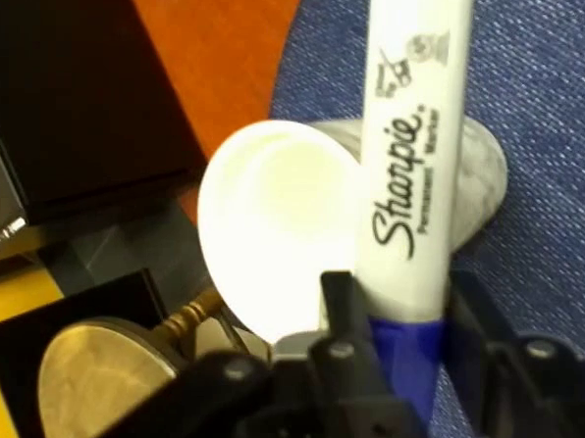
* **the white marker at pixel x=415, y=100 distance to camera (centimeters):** 14.7
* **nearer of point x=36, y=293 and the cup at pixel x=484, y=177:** cup at pixel x=484, y=177
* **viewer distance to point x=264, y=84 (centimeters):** 128.1
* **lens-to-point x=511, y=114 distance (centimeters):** 35.9
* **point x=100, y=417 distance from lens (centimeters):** 86.7
